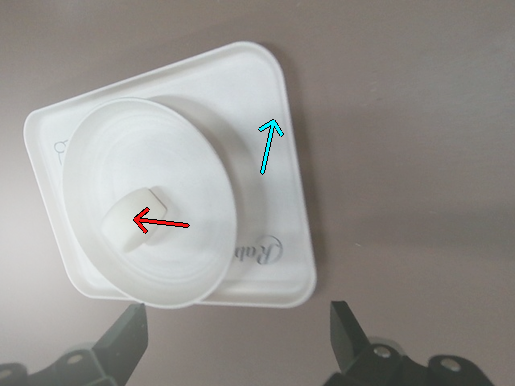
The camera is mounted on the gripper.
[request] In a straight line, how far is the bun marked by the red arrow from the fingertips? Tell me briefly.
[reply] Approximately 18.9cm.
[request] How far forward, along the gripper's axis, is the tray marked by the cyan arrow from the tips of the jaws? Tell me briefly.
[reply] 9.7cm from the fingertips.
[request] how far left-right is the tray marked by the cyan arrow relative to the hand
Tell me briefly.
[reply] Looks like 2.3cm to the right.
